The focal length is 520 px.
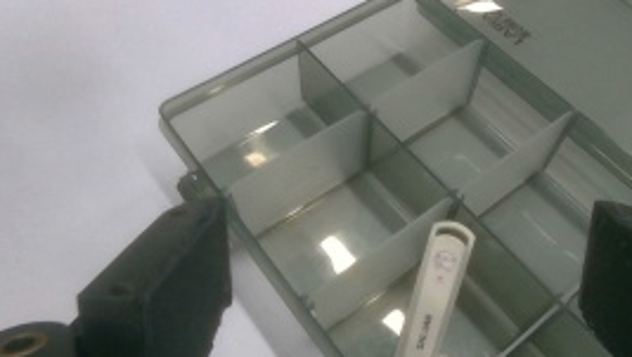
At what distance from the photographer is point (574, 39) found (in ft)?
0.87

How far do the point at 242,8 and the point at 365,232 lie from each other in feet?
0.50

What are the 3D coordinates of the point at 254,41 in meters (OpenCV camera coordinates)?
(-0.032, -0.072, 0.276)

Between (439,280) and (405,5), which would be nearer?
(439,280)

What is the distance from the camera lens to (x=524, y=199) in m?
0.22

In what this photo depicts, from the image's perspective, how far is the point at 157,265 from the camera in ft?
0.24

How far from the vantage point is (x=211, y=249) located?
0.09m

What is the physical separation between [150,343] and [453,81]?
0.18 meters

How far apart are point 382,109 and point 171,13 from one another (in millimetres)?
149

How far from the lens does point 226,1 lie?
0.963 feet

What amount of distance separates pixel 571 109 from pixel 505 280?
0.07 meters

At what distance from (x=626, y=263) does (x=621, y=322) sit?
0.033 ft

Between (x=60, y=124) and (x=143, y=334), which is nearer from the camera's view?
(x=143, y=334)

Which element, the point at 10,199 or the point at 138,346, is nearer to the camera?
the point at 138,346

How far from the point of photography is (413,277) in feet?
0.65

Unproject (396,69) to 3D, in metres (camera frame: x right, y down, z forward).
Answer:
(0.041, -0.055, 0.261)

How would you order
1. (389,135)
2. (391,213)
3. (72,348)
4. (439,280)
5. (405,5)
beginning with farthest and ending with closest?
(405,5) → (391,213) → (389,135) → (439,280) → (72,348)

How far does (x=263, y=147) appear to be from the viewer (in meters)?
0.24

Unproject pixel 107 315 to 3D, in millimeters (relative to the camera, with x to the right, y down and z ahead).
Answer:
(-26, 17, 65)

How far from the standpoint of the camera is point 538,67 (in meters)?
0.26

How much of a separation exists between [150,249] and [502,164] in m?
0.14

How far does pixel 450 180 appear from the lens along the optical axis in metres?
0.23

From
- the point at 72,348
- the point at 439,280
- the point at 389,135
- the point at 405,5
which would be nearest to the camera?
the point at 72,348
